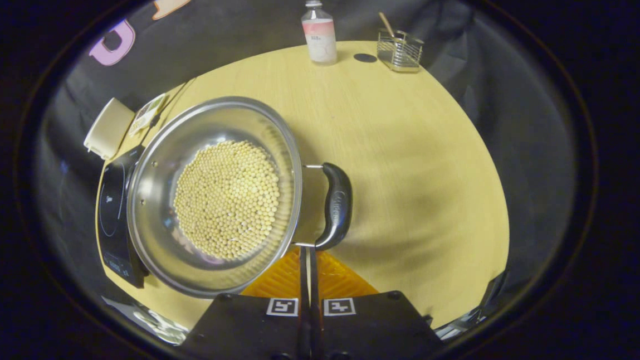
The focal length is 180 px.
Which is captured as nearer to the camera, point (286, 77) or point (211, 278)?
point (211, 278)

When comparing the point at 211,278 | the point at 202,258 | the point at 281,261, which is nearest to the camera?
the point at 281,261

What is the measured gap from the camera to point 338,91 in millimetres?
282

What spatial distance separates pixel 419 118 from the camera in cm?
25.0

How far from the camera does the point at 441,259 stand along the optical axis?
0.565 feet

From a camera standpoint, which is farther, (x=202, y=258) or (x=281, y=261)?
(x=202, y=258)

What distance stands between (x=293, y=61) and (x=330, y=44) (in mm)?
117

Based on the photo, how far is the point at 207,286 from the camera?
13.9 centimetres

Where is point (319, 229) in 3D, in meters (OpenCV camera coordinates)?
(0.000, 0.066, 0.202)

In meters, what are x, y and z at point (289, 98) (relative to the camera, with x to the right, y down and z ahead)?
(-0.052, -0.165, 0.284)

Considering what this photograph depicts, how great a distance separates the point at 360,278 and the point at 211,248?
0.669 feet

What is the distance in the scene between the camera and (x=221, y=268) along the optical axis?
0.177 m

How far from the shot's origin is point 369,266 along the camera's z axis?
18.2cm

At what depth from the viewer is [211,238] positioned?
0.200 m

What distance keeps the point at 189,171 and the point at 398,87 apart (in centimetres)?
41.8

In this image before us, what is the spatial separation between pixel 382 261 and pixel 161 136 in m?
0.367

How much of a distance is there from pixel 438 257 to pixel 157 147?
0.443 metres

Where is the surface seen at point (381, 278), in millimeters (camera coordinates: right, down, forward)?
(75, 133, 174)

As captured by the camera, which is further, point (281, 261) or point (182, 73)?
point (182, 73)

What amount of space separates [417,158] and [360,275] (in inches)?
7.42

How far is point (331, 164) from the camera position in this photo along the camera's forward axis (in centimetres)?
15.4

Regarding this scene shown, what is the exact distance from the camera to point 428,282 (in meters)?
0.162

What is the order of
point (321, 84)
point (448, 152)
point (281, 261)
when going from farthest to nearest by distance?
point (321, 84) > point (448, 152) > point (281, 261)
